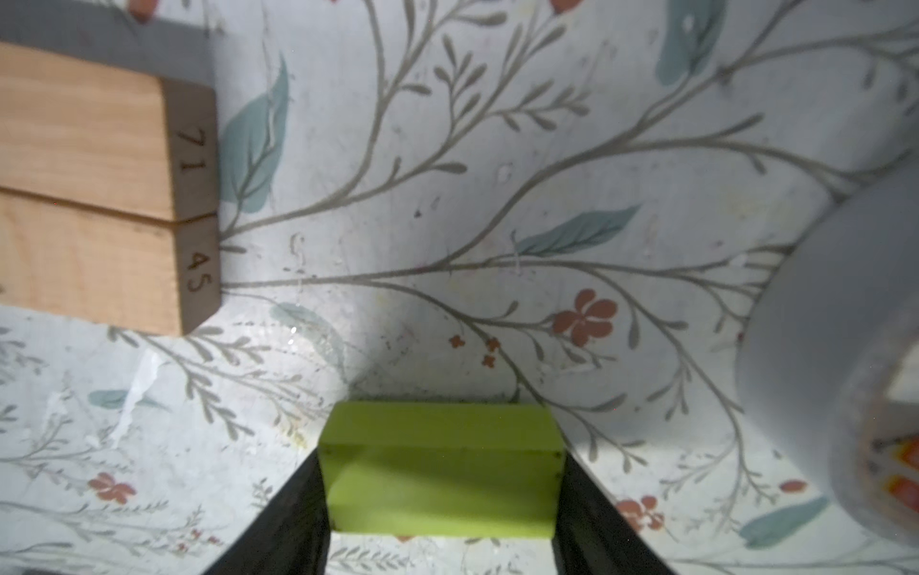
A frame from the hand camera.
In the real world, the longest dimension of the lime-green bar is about 6.0cm.
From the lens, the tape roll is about 6.8cm away.
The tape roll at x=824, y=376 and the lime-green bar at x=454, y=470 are 8.3cm apart.
